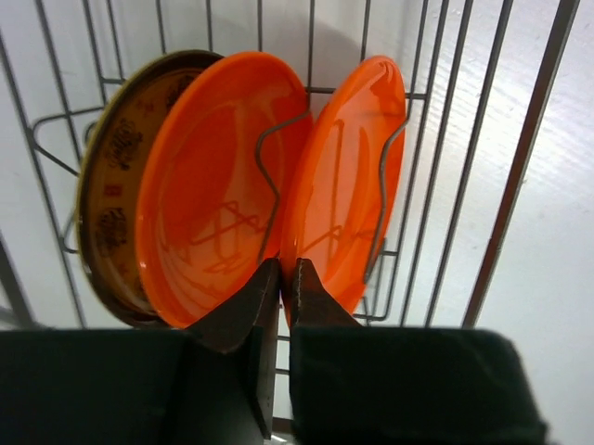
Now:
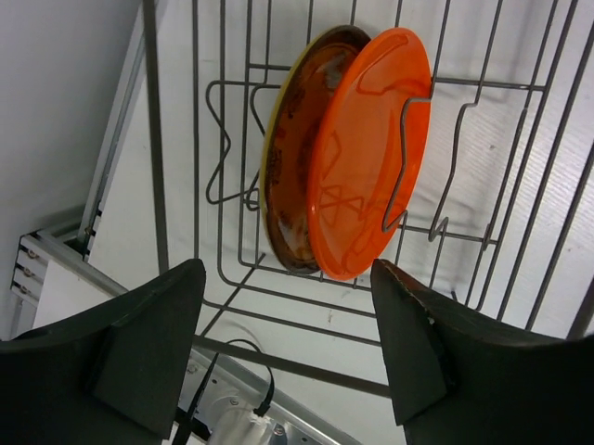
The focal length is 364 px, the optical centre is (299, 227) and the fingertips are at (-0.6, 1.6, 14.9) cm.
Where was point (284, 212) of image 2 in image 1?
[125, 266]
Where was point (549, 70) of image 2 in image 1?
[428, 77]
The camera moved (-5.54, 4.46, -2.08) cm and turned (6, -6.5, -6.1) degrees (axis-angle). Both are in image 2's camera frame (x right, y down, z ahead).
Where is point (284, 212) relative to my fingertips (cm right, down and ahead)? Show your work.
Same point in image 1: (125, 266)
Lens distortion: small
Corrected for the turn = (125, 266) rotated by (-6, 6.5, 6.1) degrees = (166, 286)
Shift in x = 166 - 284 = -118 px
Pixels from centre = 166 - 299 = -133 px
Depth = (focal length · move right - pixels from centre · move ahead) / shift = (364 · (-5.54) - (-133) · (-2.08)) / (-118) = (-2016.56 - 276.64) / (-118) = -2293.2 / (-118) = 19.4 cm
Right of the camera = (x - centre x) · depth / focal length = (284 - 299) · 19.4 / 364 = -0.8 cm
Down from the camera = (y - centre y) · depth / focal length = (212 - 227) · 19.4 / 364 = -0.8 cm
Offset = (right, down, depth) - fingertips = (-0.8, -0.8, 19.4) - (-0.6, 1.6, 14.9) = (-0.2, -2.4, 4.5) cm
Would the fingertips close on that exact spot? no
